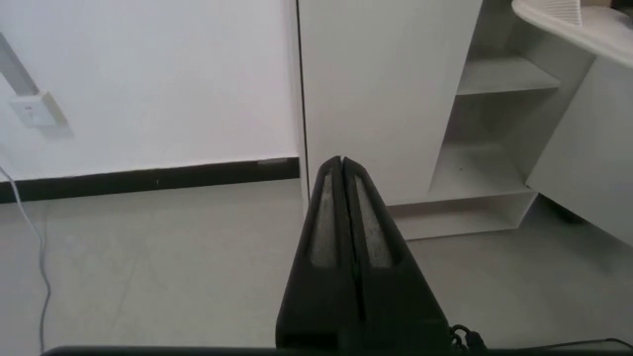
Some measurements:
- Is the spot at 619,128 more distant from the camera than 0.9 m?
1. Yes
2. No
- 2
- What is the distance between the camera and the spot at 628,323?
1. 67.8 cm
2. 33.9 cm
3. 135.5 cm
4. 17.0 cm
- 1
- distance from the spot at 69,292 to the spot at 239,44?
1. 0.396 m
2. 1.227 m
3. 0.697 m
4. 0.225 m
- 3
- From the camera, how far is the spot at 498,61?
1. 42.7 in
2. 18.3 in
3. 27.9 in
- 3
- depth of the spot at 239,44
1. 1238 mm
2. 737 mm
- 2
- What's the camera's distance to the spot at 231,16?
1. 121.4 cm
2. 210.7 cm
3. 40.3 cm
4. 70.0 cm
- 4
